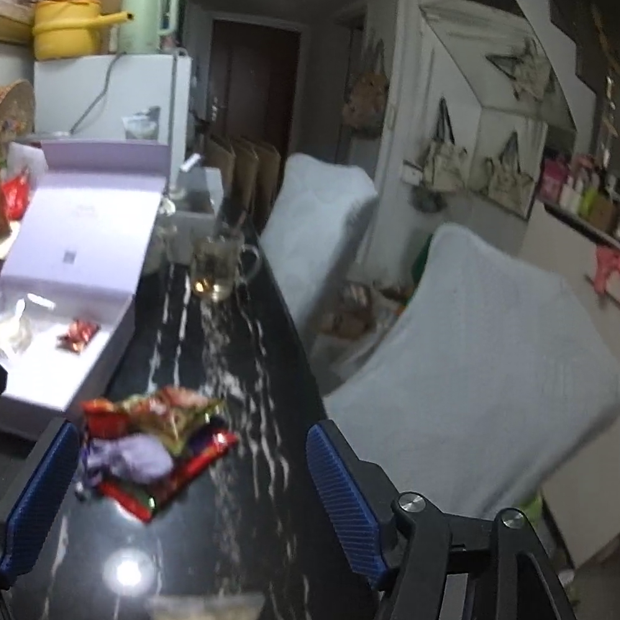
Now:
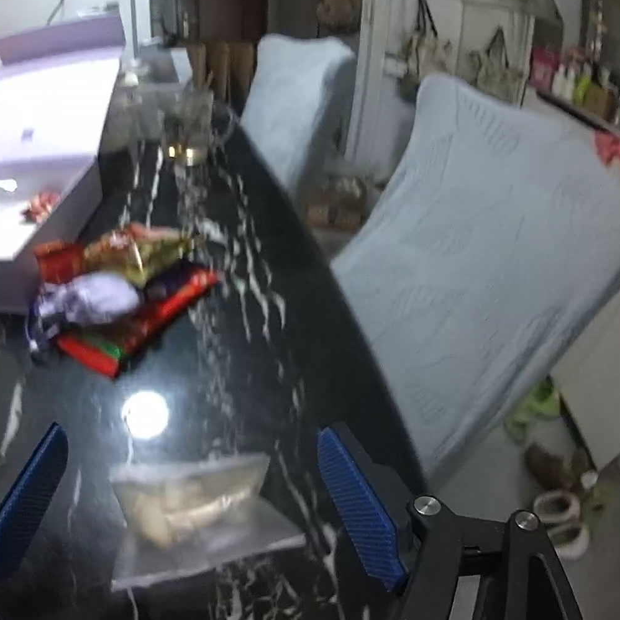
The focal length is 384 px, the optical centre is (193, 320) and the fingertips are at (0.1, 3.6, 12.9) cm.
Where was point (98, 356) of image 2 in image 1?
[133, 502]
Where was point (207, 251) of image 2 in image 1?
[228, 409]
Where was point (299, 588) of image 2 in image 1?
out of view
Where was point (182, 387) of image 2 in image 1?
[201, 535]
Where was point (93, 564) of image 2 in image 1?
out of view
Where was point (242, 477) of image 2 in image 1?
[244, 612]
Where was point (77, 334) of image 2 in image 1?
[116, 482]
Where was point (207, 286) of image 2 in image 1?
[226, 447]
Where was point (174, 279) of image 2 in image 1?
[200, 440]
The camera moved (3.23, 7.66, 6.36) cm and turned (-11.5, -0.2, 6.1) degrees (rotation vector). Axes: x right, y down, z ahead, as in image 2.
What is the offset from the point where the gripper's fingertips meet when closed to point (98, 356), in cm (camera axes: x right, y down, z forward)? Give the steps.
In image 1: (133, 502)
Lens distortion: too large to triangulate
Depth ~ 27.2 cm
Right of the camera ~ -6.9 cm
Down from the camera ~ 2.6 cm
From the fingertips = (right, down, depth) - fingertips = (-6.9, 2.6, 27.2) - (0.1, 3.6, 12.9) = (-7.0, -1.0, 14.3) cm
Between the fingers? no
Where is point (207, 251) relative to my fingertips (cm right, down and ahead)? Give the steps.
In image 1: (228, 409)
Lens distortion: small
Corrected for the turn = (228, 409) rotated by (11.5, 0.2, -6.1) degrees = (233, 326)
Disparity in y = 326 - 251 = 75 px
Pixels from centre = 326 - 320 = 6 px
Depth = (focal length * move down - pixels from centre * move ahead) / disparity = (384 * 7.66 - 6 * 6.36) / 75 = (2941.44 - 38.16) / 75 = 2903.28 / 75 = 38.7 cm
Right of the camera = (x - centre x) * depth / focal length = (207 - 193) * 38.7 / 384 = 1.4 cm
Down from the camera = (y - centre y) * depth / focal length = (251 - 320) * 38.7 / 384 = -7.0 cm
From the fingertips = (right, down, depth) - fingertips = (1.4, -7.0, 38.7) - (0.1, 3.6, 12.9) = (1.3, -10.6, 25.8) cm
Between the fingers? no
